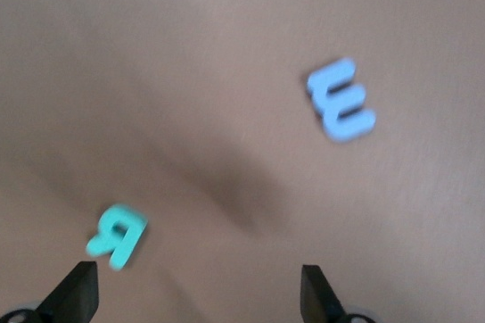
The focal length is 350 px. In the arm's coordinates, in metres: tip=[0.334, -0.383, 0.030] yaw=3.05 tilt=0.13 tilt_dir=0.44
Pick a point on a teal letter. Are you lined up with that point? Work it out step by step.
Teal letter: at (117, 236)
Spot straight below the gripper: (212, 247)
Error right in the image ≈ -0.055 m
Error up in the image ≈ 0.008 m
Image right, in the arm's axes = (cos(yaw), sin(yaw)) = (cos(3.05), sin(3.05)) = (-0.996, 0.091)
Image up, in the arm's axes = (-sin(yaw), cos(yaw)) = (-0.091, -0.996)
Move = error right · image right + error up · image up = -0.055 · (-0.996, 0.091) + 0.008 · (-0.091, -0.996) = (0.054, -0.013) m
New position = tip + move = (0.334, -0.383) + (0.054, -0.013) = (0.388, -0.396) m
Distance to move = √(0.054² + (-0.013)²) = 0.056 m
Lined up (within 0.02 m)? 0.056 ≥ 0.02, so no
